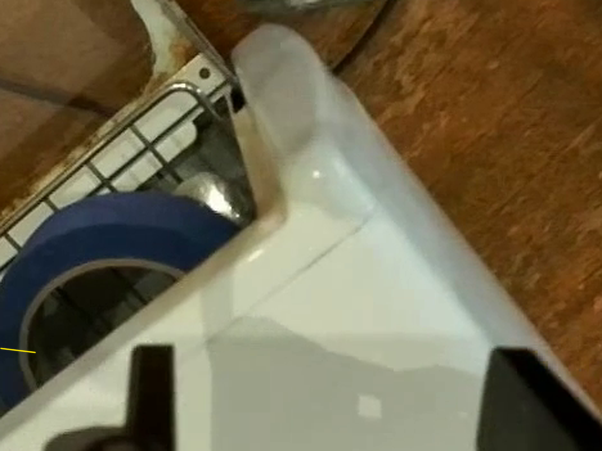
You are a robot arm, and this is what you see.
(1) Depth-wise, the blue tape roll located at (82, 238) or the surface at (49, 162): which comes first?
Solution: the blue tape roll located at (82, 238)
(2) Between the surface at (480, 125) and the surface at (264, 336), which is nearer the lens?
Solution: the surface at (264, 336)
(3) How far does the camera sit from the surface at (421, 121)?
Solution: around 42.1 cm
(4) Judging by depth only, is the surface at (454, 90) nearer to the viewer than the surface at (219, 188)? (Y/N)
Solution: N
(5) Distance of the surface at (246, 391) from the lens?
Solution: around 22.0 cm
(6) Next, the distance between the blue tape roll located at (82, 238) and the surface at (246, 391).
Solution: around 11.4 cm
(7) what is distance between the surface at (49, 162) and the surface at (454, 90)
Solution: around 17.4 cm
